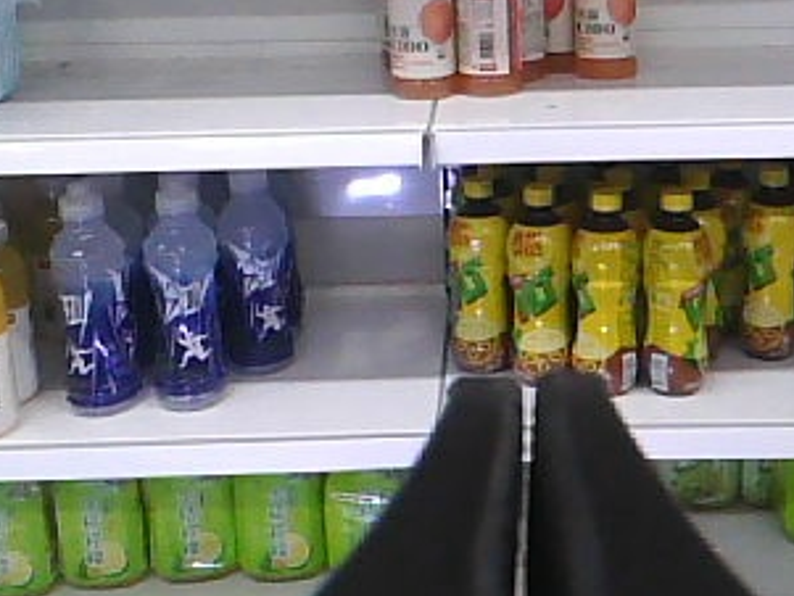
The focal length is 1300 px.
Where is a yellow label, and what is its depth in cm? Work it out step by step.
Pixel: (473, 236)
Edges: (475, 216), (482, 340)
Size in pixels = sqrt((482 - 475)**2 + (340 - 216)**2) = 124 px
Physical size ~ 11.0 cm
Depth = focal length * physical size / size in pixels = 1300 * 11.0 / 124 = 115.3 cm
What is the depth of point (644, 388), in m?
1.10
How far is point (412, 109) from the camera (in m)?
1.05
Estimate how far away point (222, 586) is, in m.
1.45
